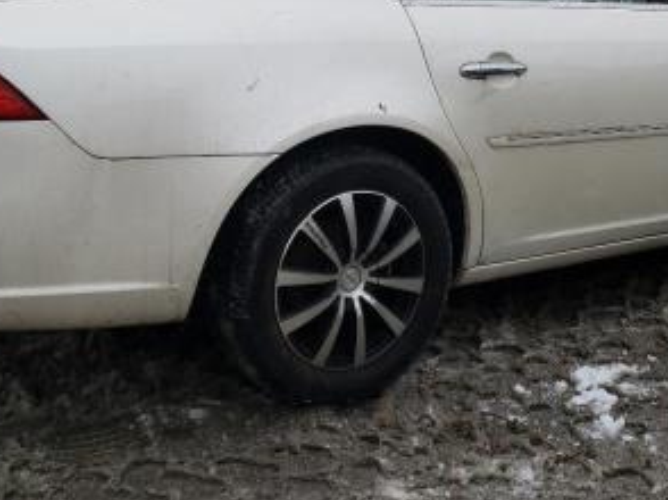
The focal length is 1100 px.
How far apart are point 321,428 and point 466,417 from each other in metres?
0.38

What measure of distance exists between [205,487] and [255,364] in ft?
1.09

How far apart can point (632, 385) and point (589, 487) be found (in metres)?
0.58

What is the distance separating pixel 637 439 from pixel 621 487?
0.24 m

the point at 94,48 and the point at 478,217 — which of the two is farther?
the point at 478,217

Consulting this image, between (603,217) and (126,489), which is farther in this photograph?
(603,217)

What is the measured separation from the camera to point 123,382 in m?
3.09

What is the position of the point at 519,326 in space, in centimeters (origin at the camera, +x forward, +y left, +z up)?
(348, -59, -24)

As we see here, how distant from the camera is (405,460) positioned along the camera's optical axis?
2697 millimetres

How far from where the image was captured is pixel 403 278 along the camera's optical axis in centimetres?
291

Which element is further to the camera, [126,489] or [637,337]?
[637,337]

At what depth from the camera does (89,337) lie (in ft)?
11.1

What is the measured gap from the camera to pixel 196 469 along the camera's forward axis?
2.66 m

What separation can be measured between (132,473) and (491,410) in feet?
3.06

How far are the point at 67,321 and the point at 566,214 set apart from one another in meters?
1.46

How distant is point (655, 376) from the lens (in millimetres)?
3106

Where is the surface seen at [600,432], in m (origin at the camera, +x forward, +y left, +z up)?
(2.80, -0.68, -0.46)

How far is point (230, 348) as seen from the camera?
2784 millimetres

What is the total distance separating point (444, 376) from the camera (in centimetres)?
314

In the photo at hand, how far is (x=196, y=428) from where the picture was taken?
2.85m

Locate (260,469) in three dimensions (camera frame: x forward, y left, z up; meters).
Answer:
(2.67, 0.17, -0.51)
